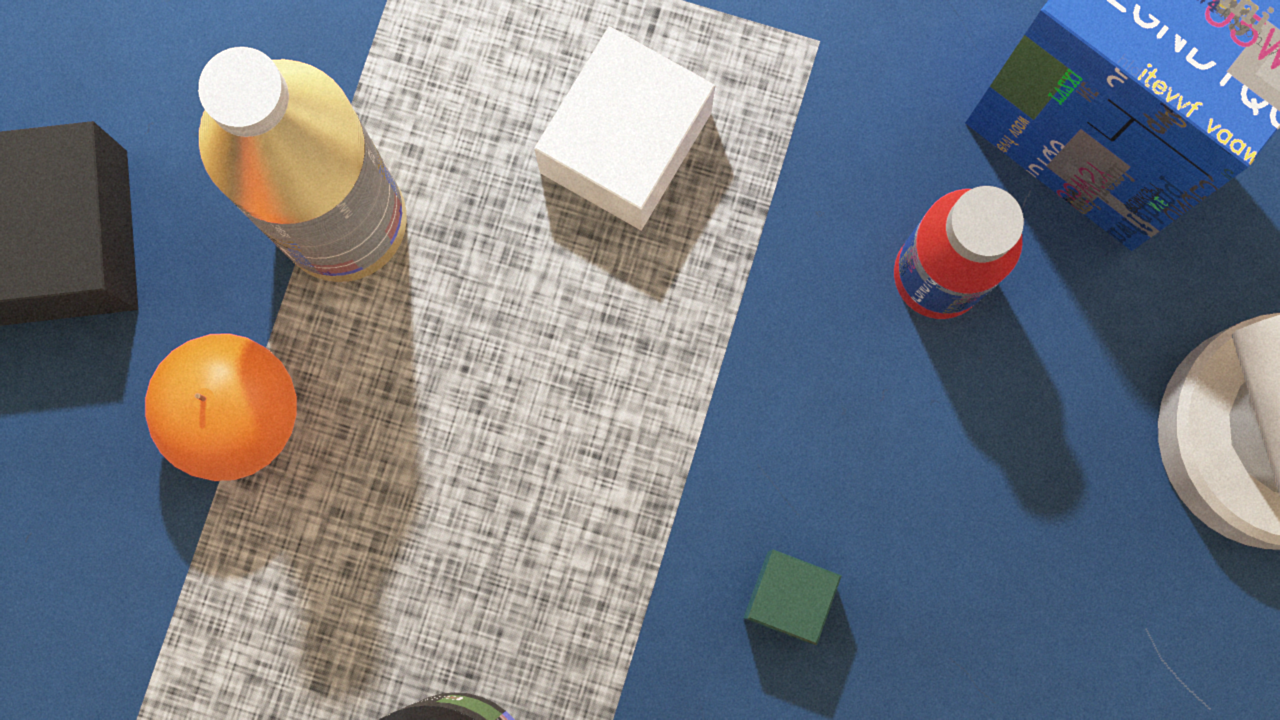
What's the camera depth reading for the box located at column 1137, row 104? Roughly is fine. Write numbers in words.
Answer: sixty-five centimetres
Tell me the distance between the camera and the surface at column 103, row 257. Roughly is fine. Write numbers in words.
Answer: seventy-three centimetres
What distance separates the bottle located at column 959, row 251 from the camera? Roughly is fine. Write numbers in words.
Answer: sixty-eight centimetres
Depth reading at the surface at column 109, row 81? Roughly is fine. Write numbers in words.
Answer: eighty centimetres
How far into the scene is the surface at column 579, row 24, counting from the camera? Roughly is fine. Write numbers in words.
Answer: eighty centimetres
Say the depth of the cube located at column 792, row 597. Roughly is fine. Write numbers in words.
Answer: seventy-three centimetres
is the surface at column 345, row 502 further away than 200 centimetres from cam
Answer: no
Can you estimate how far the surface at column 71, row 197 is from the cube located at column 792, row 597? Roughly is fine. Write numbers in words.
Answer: thirty-seven centimetres
